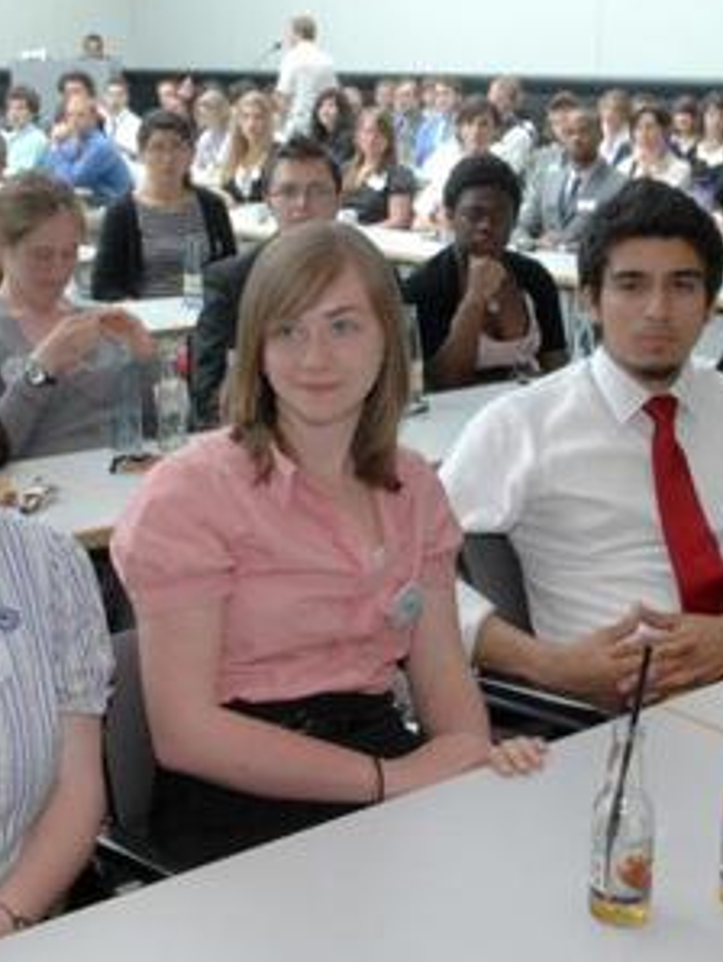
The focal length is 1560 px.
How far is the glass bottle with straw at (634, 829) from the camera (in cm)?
157.0
